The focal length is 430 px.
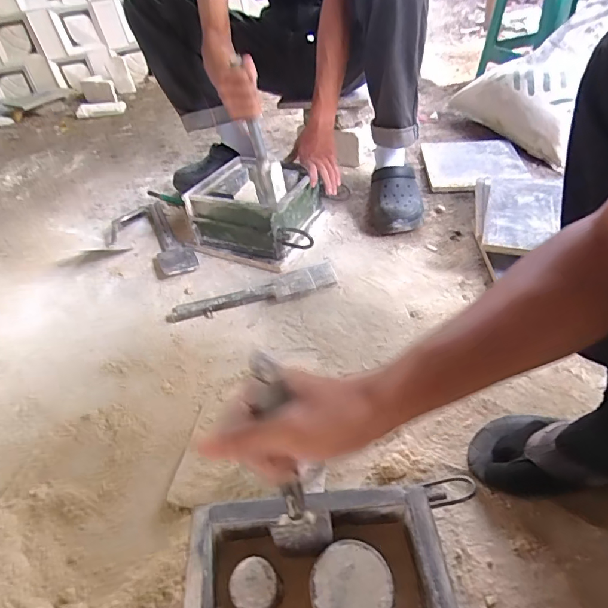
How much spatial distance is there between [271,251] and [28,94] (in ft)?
5.586

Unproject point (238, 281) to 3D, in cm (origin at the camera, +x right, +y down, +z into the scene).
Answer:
(-13.5, -4.8, 89.8)

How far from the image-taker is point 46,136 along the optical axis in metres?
1.588

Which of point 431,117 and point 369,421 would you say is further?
point 431,117

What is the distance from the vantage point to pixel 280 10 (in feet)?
3.533

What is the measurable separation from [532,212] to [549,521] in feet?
1.848

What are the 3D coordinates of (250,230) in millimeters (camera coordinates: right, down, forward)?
(-109, -152, 887)

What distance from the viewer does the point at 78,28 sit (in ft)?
5.858

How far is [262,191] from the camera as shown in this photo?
857mm

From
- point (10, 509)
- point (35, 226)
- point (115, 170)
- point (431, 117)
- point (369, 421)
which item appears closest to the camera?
point (369, 421)

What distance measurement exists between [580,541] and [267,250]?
685 millimetres

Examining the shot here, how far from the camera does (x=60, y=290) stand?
2.922 feet

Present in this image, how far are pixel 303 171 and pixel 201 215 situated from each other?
0.255 m

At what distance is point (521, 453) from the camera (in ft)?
1.777

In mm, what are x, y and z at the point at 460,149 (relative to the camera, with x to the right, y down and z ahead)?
(435, -433, 1186)

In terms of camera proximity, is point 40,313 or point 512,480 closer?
point 512,480

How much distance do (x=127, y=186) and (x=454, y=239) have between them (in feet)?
2.955

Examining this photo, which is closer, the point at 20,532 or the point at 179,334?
the point at 20,532

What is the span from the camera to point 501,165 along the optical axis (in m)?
1.092

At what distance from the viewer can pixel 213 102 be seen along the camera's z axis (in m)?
1.067

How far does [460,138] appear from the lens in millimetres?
1258

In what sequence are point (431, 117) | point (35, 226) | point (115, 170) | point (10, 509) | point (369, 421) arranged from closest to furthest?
point (369, 421), point (10, 509), point (35, 226), point (115, 170), point (431, 117)

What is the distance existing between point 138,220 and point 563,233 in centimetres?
94.8
